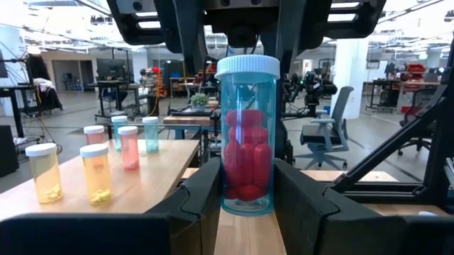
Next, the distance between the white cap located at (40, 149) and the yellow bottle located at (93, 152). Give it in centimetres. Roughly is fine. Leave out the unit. 6
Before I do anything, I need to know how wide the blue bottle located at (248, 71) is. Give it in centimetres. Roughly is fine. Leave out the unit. 2
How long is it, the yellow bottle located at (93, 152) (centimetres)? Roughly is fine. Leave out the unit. 6
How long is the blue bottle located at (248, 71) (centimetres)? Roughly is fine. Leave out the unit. 7
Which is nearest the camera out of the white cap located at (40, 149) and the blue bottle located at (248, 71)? blue bottle
